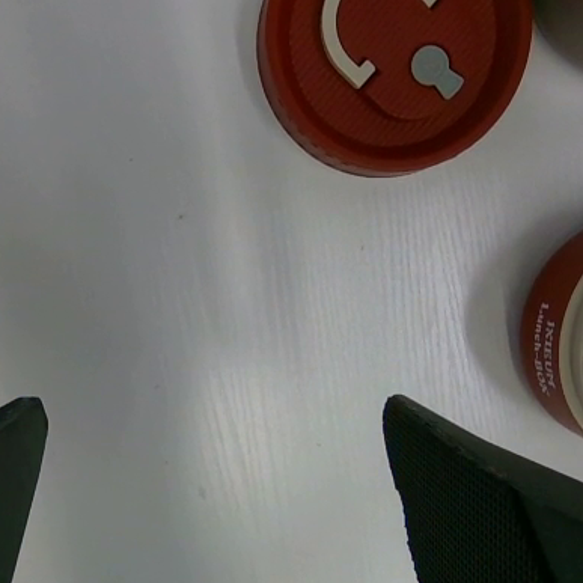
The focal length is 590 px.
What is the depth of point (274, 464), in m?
0.292
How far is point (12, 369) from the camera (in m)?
0.277
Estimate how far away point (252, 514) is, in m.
0.296
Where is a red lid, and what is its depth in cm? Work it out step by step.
Location: (389, 70)
Edge pixels: (261, 74), (521, 74)
Size in the image = 521 - 261 = 260 px
Physical size ~ 11.2 cm
Depth = focal length * physical size / size in the image = 590 * 11.2 / 260 = 25.4 cm
